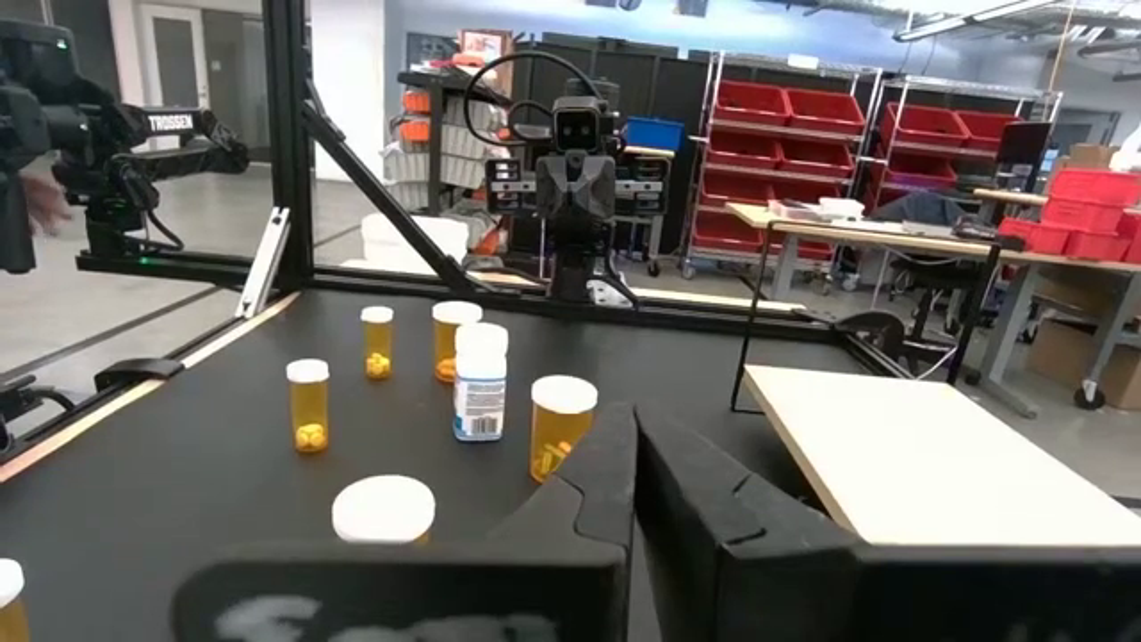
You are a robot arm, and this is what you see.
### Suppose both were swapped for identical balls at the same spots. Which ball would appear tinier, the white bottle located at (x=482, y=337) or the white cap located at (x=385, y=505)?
The white bottle.

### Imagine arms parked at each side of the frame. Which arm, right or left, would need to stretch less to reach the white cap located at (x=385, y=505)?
Left.

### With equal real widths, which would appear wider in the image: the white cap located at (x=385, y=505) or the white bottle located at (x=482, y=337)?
The white cap.

